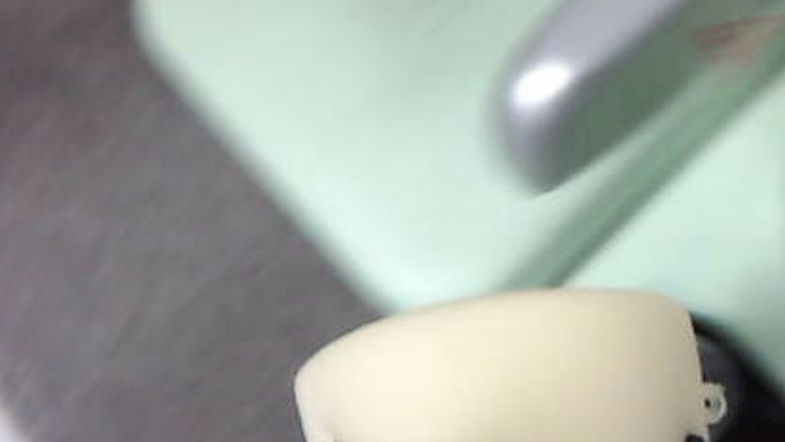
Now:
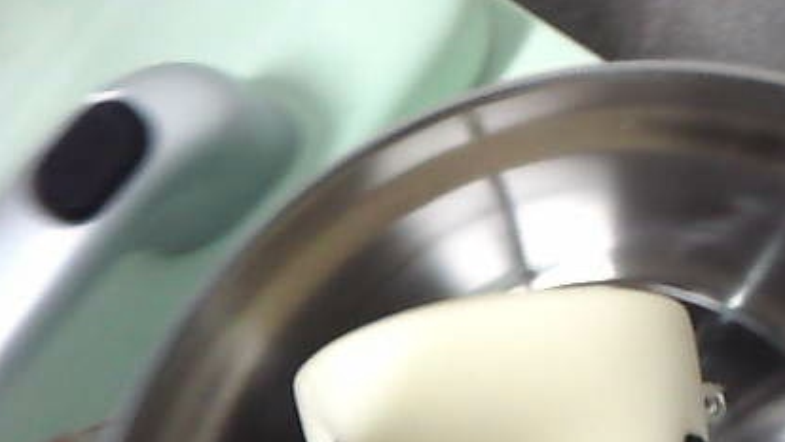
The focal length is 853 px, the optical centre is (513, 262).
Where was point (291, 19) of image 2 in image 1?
out of view
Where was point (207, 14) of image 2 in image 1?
out of view
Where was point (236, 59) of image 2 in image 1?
out of view
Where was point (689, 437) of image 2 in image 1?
on the gripper
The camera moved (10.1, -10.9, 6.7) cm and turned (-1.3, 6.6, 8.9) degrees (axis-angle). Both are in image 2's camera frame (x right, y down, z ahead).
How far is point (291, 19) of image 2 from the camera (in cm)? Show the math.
In image 1: out of view, so can't triangulate
Depth by eye ≈ 18.8 cm
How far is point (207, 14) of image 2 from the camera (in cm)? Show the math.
In image 1: out of view, so can't triangulate
Depth by eye ≈ 19.0 cm
